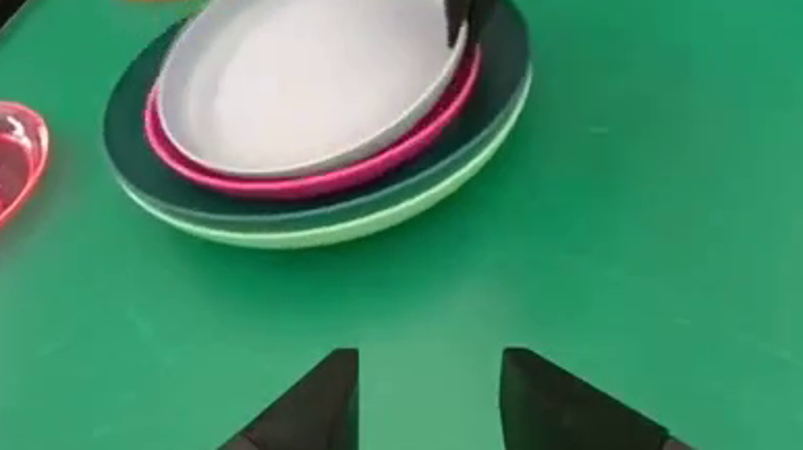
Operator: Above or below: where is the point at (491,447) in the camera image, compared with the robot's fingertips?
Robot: Below.
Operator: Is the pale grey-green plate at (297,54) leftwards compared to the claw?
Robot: Yes.
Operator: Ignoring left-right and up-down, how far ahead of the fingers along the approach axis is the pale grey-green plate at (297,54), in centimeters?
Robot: 32.7 cm.
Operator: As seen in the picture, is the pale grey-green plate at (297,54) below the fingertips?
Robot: No.
